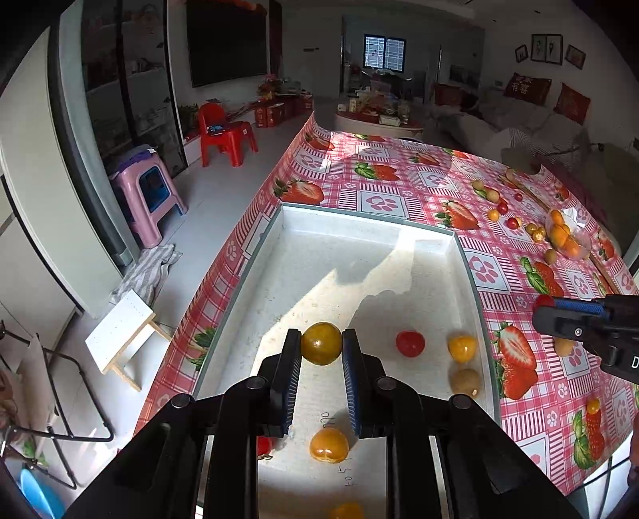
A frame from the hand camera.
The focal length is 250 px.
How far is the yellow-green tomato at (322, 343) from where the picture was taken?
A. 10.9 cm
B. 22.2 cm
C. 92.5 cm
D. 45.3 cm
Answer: A.
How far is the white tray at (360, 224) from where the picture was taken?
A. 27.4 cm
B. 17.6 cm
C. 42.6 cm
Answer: A.
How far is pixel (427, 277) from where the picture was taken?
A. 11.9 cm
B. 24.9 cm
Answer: B.
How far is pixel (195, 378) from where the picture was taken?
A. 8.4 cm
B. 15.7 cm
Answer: B.
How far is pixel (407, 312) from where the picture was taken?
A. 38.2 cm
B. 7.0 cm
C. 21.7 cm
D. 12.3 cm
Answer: C.
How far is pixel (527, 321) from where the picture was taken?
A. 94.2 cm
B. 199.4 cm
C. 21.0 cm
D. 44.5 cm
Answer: C.
